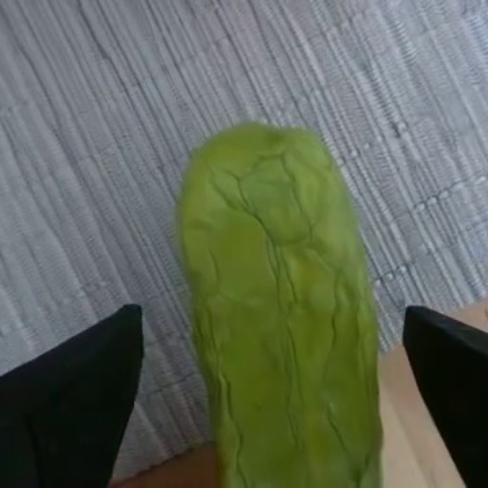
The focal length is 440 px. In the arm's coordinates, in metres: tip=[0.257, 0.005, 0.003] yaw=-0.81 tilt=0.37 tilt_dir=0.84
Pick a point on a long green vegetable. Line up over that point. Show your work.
Long green vegetable: pixel (282, 298)
Going straight down, the gripper lands at: (282, 321)
Offset right in the picture ≈ -0.002 m
Offset up in the picture ≈ 0.007 m
Picture right, in the arm's axes = (cos(yaw), sin(yaw)) = (cos(-0.81), sin(-0.81)) = (0.689, -0.724)
Picture up, in the arm's axes = (-sin(yaw), cos(yaw)) = (0.724, 0.689)
Move = offset right · picture right + offset up · picture up = -0.002 · (0.689, -0.724) + 0.007 · (0.724, 0.689) = (0.004, 0.006) m
New position = tip + move = (0.257, 0.005) + (0.004, 0.006) = (0.261, 0.011) m
Distance to move = √(0.004² + 0.006²) = 0.007 m
Lined up before the move (within 0.02 m)? 0.007 < 0.02, so yes
